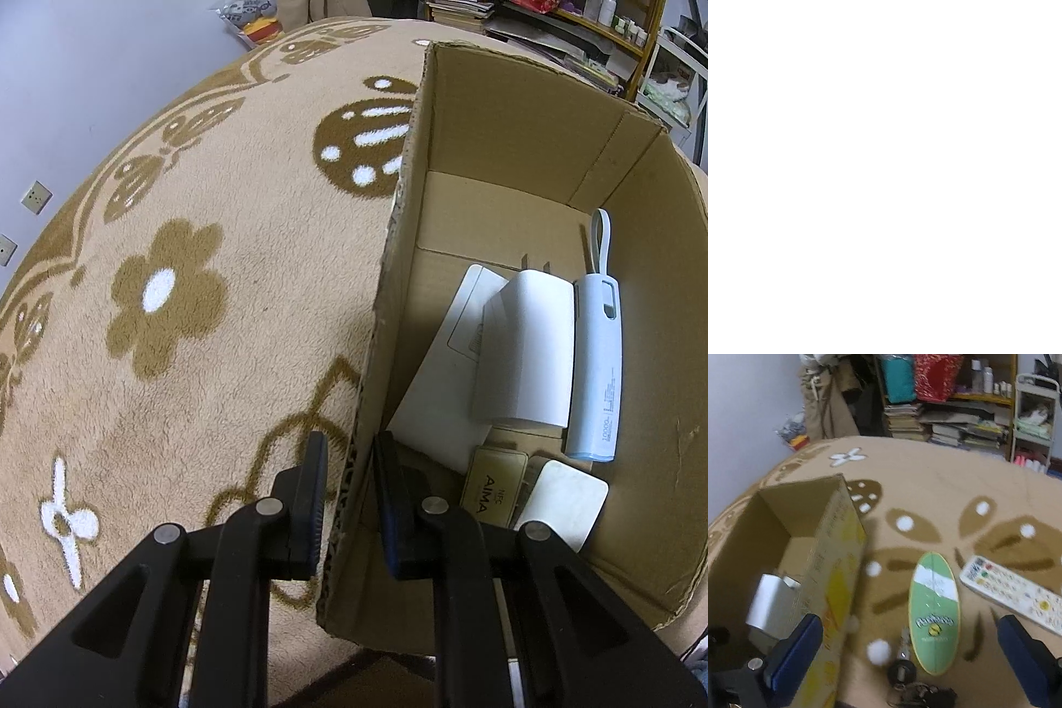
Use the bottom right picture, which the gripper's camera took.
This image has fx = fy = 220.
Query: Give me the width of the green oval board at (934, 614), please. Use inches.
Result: around 2.2 inches
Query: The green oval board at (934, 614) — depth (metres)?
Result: around 0.233 metres
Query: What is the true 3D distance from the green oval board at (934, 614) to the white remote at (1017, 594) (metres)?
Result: around 0.094 metres
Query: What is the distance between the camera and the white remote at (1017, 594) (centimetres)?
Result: around 22.1 centimetres
